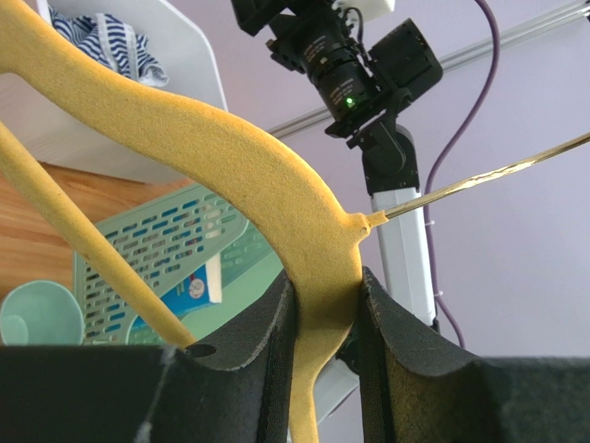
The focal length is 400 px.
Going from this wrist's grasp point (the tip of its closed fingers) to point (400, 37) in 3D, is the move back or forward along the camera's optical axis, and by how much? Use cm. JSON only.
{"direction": "forward", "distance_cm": 23.0}

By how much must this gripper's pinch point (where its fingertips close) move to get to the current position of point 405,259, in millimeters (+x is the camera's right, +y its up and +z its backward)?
(117, -24, -306)

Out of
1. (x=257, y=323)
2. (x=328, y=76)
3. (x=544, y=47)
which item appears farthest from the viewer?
(x=544, y=47)

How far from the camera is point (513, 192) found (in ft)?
2.859

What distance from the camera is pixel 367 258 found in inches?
37.97

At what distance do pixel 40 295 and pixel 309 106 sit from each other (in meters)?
0.862

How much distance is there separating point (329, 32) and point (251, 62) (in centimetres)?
61.4

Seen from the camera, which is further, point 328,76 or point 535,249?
point 535,249

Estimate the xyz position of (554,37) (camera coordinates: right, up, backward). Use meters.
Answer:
(0.630, 0.449, -0.914)

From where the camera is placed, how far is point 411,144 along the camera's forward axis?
40.5cm

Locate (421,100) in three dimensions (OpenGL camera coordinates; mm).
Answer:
(338, 321, -1035)

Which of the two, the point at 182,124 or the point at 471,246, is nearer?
the point at 182,124

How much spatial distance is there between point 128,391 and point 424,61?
413 mm

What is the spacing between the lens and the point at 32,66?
4.33 inches

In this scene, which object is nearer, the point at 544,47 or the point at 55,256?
the point at 55,256

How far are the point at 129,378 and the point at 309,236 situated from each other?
0.271ft

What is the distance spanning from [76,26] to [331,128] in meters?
0.416

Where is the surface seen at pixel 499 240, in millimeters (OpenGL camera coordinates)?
(462, -42, -859)

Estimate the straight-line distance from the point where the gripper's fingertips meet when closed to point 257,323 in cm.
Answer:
5.9

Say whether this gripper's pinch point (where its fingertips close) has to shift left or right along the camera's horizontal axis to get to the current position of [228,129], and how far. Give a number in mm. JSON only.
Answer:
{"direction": "left", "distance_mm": 30}

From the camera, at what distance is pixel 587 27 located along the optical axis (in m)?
0.884

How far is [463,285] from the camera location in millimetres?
868

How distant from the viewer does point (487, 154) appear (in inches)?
36.24

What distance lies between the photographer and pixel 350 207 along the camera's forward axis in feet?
3.432

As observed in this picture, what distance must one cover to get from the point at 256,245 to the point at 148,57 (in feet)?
1.380

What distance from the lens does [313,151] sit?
45.18 inches

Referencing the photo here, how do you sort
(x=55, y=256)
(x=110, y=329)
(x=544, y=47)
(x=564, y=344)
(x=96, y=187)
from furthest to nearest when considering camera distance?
(x=544, y=47) > (x=564, y=344) > (x=96, y=187) > (x=55, y=256) > (x=110, y=329)
